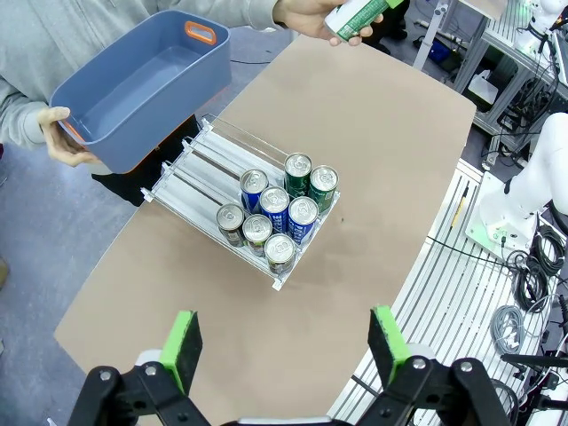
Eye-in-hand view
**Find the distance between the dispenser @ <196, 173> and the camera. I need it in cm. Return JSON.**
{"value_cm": 72.4}

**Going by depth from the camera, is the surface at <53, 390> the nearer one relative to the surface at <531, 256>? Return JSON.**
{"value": false}

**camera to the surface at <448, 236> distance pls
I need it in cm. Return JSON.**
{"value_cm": 82.0}

